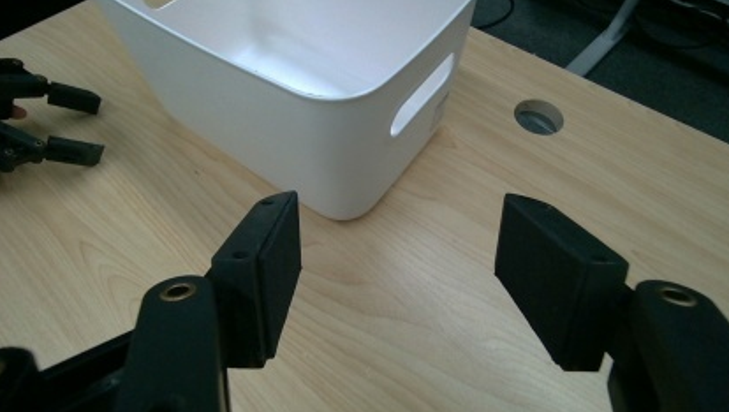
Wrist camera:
The nearer to the camera, of the spot at column 94, row 131 and the spot at column 291, row 136, is the spot at column 291, row 136.
The nearer to the camera, of the spot at column 460, row 34 and the spot at column 377, row 247, is the spot at column 460, row 34.
The nearer to the camera, of the spot at column 578, row 388 and the spot at column 696, row 224, is the spot at column 578, row 388.
The spot at column 87, row 245 is at a depth of 31.6 centimetres.
